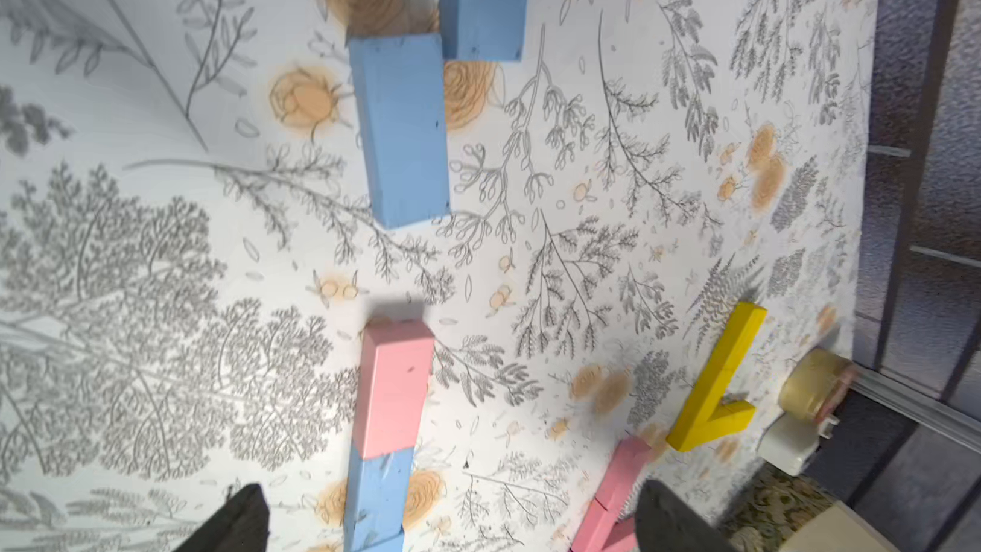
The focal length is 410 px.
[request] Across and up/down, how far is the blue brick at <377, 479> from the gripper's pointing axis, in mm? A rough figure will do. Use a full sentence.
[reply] Move the gripper 34 mm to the left and 89 mm down.
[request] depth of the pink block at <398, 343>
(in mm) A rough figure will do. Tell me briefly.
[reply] 176 mm, roughly.
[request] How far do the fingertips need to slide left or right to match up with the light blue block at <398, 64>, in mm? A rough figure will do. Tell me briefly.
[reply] Roughly 15 mm to the left.
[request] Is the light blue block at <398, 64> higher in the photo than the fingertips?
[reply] Yes.
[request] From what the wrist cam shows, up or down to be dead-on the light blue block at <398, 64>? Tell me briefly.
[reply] Needs to go up.
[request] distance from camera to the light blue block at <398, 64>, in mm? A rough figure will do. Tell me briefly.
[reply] Looks like 132 mm.
